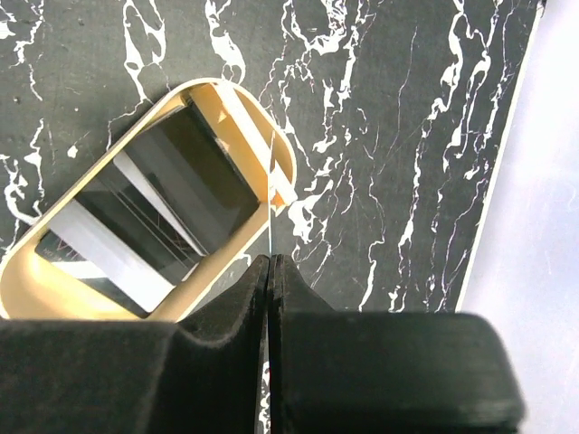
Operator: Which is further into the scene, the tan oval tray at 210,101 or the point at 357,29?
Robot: The point at 357,29.
